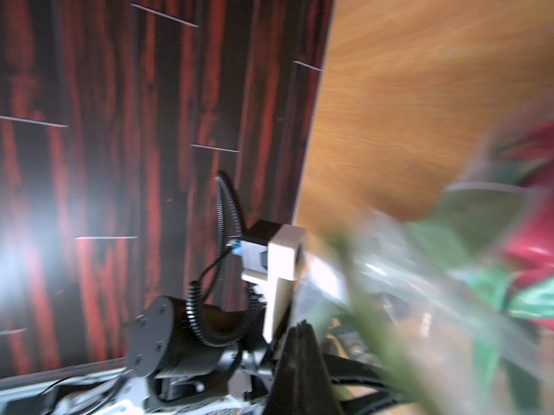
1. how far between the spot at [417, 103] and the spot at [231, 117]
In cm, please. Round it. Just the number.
42
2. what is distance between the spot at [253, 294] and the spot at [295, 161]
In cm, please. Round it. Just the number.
51
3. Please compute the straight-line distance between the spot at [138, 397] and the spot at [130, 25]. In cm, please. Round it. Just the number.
57
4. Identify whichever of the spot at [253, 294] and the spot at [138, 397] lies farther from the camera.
spot at [138, 397]
